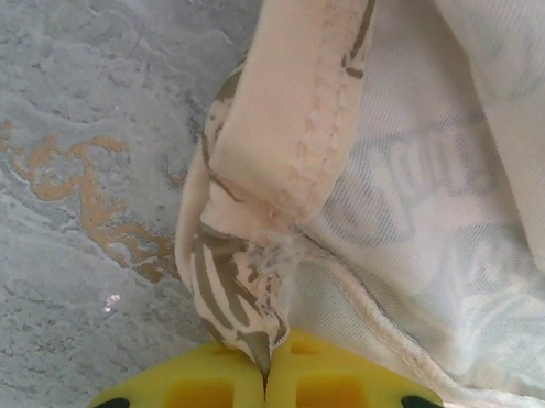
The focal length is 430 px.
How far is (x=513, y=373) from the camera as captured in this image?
0.338ft

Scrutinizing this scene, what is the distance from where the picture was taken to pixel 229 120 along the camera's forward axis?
2.72 inches

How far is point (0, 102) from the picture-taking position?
3.14 inches

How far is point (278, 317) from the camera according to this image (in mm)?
83

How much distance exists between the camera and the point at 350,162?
0.082 meters

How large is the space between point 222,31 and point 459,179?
5.5cm

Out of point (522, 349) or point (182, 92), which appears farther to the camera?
point (522, 349)

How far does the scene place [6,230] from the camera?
85mm

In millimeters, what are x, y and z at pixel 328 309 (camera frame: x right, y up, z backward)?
(12, -22, -93)

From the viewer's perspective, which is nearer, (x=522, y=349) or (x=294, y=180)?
(x=294, y=180)

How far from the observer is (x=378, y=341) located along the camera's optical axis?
3.77 inches

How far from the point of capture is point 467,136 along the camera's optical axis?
8.6 centimetres

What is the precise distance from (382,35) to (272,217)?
40 mm

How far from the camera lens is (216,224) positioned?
7.6 cm

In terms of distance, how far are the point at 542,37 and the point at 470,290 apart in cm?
5.2

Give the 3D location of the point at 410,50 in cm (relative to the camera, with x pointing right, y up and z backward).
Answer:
(2.6, 2.9, -8.1)

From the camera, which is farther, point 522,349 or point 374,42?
point 522,349

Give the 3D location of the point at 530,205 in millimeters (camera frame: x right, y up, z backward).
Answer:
(51, 0, -87)
